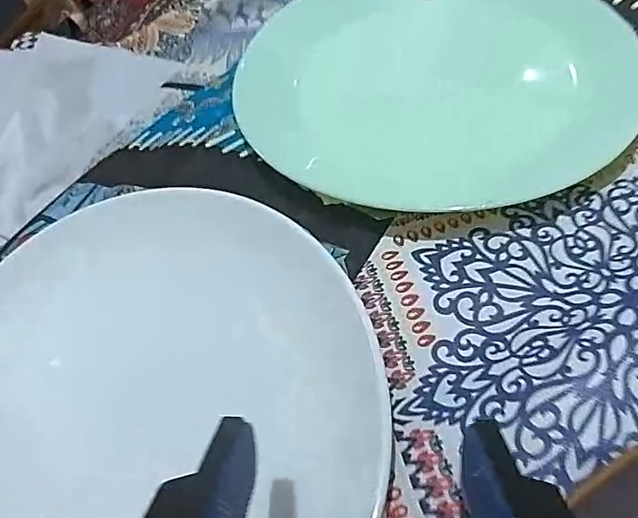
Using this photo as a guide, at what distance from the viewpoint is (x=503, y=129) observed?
0.663ft

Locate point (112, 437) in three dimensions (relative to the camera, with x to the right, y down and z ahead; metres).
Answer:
(-0.069, 0.057, 0.167)

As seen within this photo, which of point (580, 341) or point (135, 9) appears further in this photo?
point (135, 9)

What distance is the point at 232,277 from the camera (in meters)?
0.179

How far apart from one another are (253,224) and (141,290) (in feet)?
0.158

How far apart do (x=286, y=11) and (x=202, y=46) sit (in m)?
0.242

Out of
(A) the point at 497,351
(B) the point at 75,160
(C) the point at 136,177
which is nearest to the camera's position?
(A) the point at 497,351

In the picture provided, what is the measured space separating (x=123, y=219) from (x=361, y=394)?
0.118 meters

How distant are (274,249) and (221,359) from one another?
1.51 inches

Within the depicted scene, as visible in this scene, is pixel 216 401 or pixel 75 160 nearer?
pixel 216 401

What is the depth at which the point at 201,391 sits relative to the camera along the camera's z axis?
0.542 ft

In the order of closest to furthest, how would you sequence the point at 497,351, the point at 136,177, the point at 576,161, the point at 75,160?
the point at 497,351 → the point at 576,161 → the point at 136,177 → the point at 75,160

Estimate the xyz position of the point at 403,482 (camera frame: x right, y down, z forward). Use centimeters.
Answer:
(2.2, 5.8, 13.5)

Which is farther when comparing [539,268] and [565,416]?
[539,268]

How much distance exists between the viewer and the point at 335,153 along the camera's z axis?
20.6cm

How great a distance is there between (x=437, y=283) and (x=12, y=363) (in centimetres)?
16.1

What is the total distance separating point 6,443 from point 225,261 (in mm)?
108

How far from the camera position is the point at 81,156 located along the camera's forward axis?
19.75 inches

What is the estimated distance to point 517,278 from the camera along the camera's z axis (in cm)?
16.2

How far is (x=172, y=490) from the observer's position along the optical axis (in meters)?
0.090

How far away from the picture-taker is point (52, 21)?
827mm

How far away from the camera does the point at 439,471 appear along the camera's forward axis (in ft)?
0.434

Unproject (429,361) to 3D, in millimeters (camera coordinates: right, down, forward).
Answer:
(32, 30, 156)
